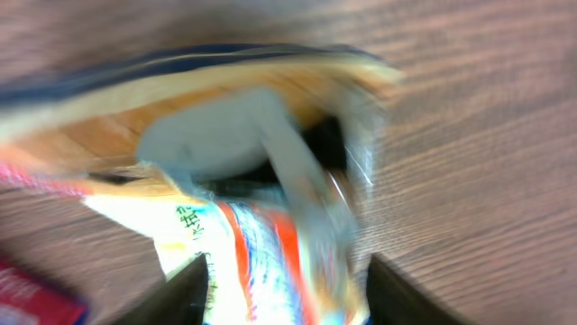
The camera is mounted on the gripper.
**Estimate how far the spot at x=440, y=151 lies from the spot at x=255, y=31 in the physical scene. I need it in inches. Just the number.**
5.0

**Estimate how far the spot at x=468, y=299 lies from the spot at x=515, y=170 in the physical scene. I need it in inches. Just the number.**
4.6

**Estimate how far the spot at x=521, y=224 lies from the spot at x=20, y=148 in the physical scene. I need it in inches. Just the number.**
12.3

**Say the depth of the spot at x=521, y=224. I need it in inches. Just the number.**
8.2

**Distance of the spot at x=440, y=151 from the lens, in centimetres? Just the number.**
17.5

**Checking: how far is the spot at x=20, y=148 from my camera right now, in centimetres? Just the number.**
14.4

